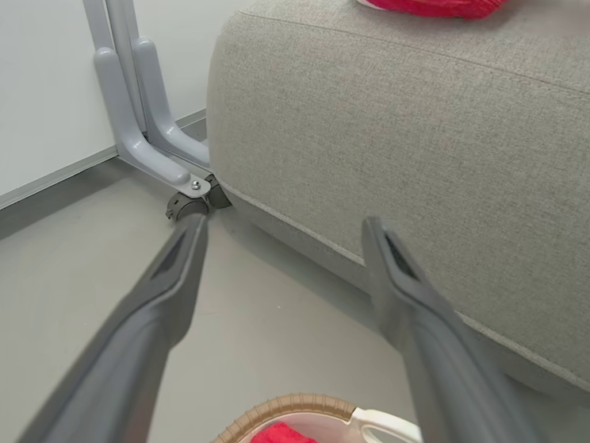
Question: Which of these is closer to the viewer: the spot at pixel (x=381, y=381) or the seat located at (x=479, y=171)?
Answer: seat located at (x=479, y=171)

Question: Hey, which is nearer the camera, the spot at pixel (x=112, y=11) or the spot at pixel (x=219, y=132)?
Answer: spot at pixel (x=219, y=132)

Question: What is the depth value of the spot at pixel (x=519, y=119) in centimeters? Leave out the unit.
Answer: 27.6

